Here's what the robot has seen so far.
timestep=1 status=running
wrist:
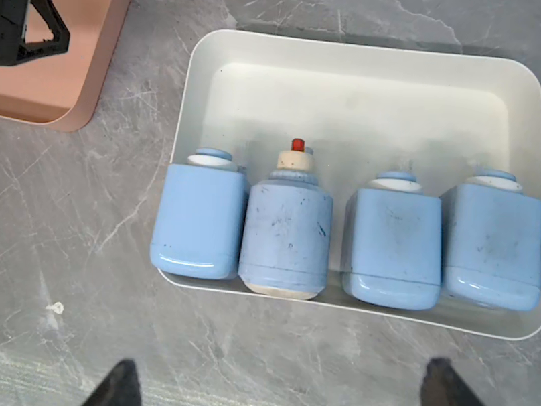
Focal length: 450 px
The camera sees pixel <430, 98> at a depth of 368 mm.
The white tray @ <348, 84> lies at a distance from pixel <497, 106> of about 125 mm.
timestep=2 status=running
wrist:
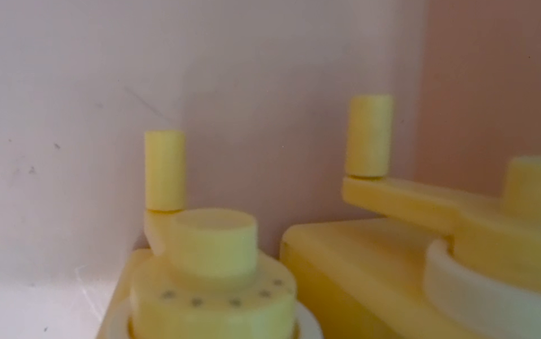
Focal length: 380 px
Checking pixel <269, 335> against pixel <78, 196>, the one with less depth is pixel <269, 335>.
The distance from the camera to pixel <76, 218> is 113 mm.
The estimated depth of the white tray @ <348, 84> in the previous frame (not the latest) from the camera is 376 mm.
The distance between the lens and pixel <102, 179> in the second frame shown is 113 mm.
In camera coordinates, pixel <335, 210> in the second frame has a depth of 131 mm.
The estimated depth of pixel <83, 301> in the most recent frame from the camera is 116 mm.
